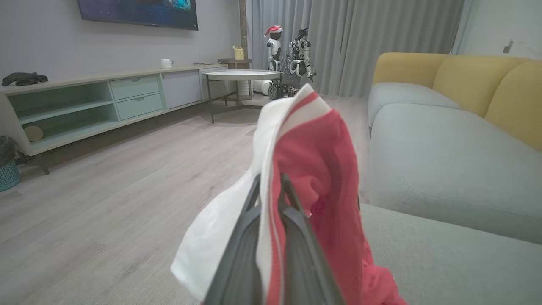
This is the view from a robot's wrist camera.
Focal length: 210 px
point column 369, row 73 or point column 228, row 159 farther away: point column 369, row 73
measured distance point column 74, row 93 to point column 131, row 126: 0.55 meters
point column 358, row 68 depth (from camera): 3.28 meters
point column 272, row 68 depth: 3.36 meters
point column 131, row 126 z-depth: 2.02 meters
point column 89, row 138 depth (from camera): 1.72 meters
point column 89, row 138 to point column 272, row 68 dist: 2.63 meters
